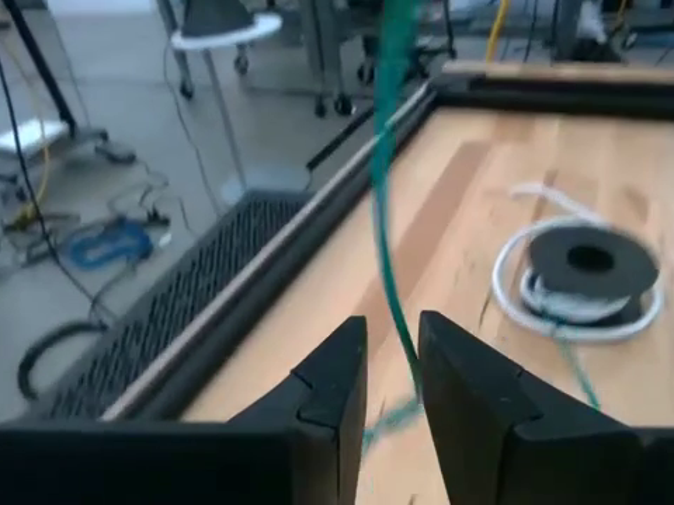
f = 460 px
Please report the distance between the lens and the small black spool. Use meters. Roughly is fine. 0.26 m
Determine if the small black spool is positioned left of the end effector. no
